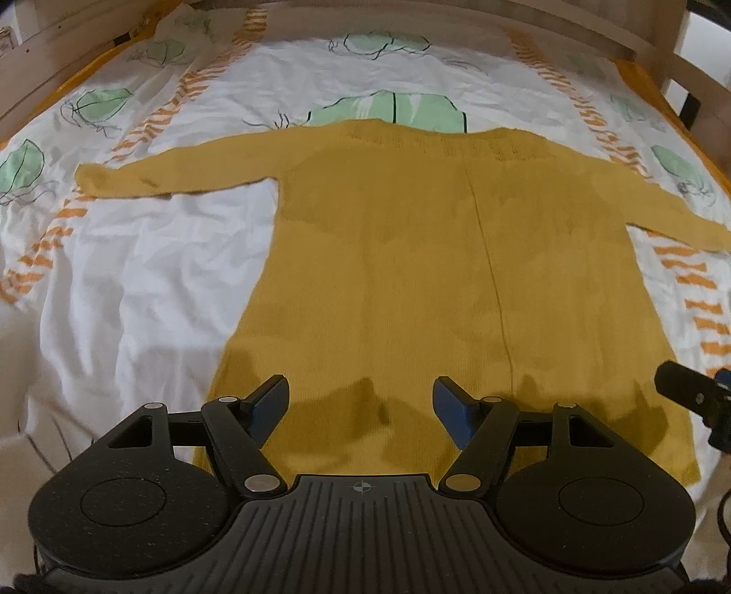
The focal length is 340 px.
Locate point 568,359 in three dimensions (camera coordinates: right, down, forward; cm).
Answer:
(14.8, 3.8, 21.0)

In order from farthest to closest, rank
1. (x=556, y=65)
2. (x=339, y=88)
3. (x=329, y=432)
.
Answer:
1. (x=556, y=65)
2. (x=339, y=88)
3. (x=329, y=432)

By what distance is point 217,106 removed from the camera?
1.467ft

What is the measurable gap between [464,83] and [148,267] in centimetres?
55.6

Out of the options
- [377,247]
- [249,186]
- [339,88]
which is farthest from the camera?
[339,88]

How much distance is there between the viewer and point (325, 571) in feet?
0.132

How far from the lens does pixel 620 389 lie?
0.635 feet

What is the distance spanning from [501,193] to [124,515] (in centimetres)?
36.2

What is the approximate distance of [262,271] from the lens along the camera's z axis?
25.8cm

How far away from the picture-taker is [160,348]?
0.220 meters

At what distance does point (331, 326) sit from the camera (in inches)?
9.00

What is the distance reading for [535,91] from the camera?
486mm

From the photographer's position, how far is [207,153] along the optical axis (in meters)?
0.353

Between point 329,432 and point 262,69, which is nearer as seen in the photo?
point 329,432

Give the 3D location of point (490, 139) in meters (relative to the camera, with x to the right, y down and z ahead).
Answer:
(0.163, -0.213, 0.373)

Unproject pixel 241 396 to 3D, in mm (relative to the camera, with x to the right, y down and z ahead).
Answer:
(-75, 56, 198)

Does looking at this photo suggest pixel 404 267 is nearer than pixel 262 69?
Yes

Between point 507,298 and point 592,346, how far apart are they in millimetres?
79

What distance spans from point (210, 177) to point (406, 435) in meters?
0.318

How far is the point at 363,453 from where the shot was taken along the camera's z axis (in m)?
0.182

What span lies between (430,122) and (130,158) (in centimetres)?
41.6

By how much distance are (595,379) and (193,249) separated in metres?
0.343

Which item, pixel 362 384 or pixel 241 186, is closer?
pixel 362 384
